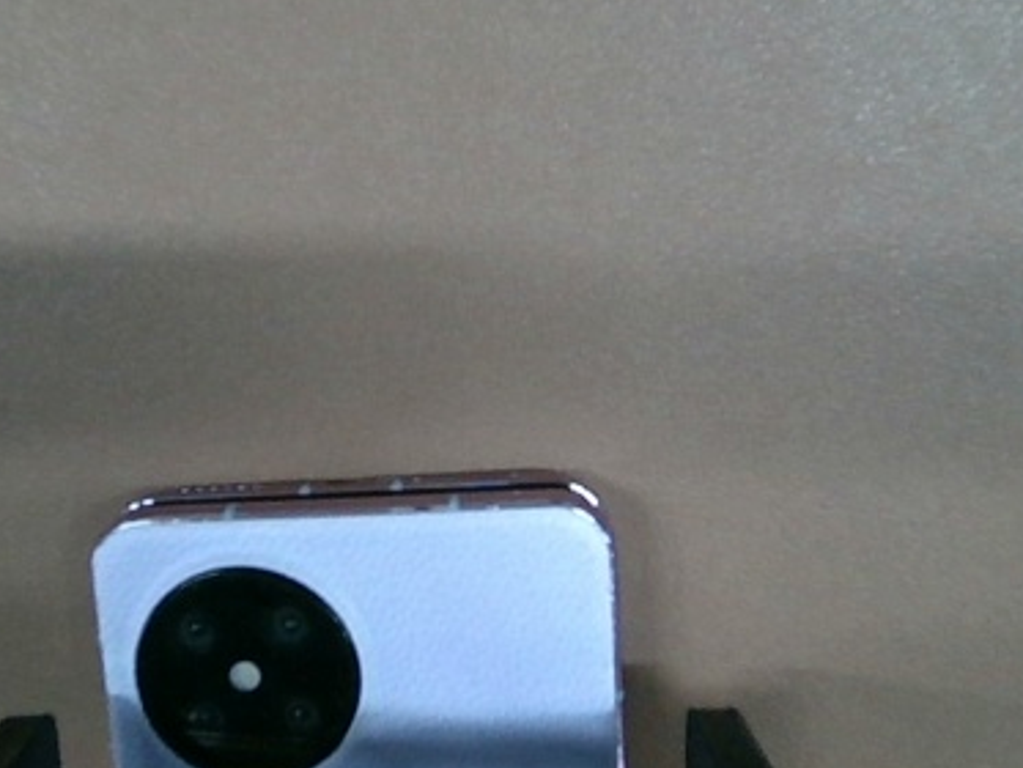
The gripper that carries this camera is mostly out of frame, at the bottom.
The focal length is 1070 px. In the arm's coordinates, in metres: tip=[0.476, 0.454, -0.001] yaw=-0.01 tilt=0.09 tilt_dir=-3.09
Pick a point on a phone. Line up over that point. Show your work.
Phone: pixel (363, 709)
Going straight down, the gripper lands at: (375, 733)
Gap right in the image ~ 0.001 m
Gap up in the image ~ 0.012 m
Image right, in the arm's axes = (cos(yaw), sin(yaw)) = (cos(-0.01), sin(-0.01)) = (1.000, -0.010)
Image up, in the arm's axes = (-sin(yaw), cos(yaw)) = (0.010, 1.000)
Move = gap right * image right + gap up * image up = 0.001 * (1.000, -0.010) + 0.012 * (0.010, 1.000) = (0.001, 0.012) m
Goal = tip + move = (0.476, 0.454) + (0.001, 0.012) = (0.477, 0.466) m
Distance to move = sqrt(0.001**2 + 0.012**2) = 0.012 m
Lined up to begin with (within 0.02 m)? 0.012 < 0.02, so yes
